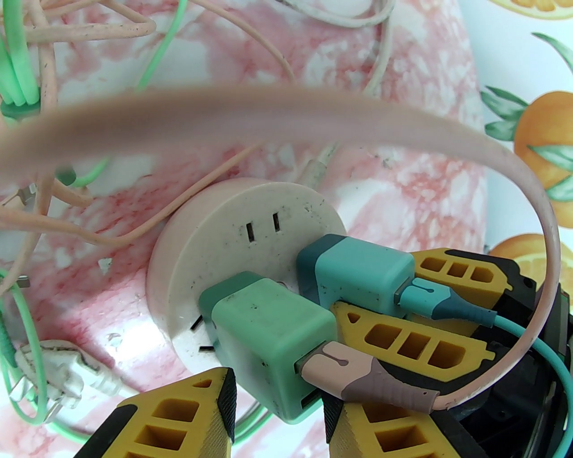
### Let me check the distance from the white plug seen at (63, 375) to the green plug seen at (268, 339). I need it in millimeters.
83

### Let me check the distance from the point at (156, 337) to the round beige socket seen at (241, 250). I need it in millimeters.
62

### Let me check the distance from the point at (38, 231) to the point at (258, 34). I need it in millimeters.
138

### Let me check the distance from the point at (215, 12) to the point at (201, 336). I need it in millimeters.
147

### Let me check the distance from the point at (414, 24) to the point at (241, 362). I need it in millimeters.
321

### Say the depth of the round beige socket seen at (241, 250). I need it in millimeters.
116

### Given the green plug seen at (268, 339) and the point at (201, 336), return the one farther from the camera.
point at (201, 336)

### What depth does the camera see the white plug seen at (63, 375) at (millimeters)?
81

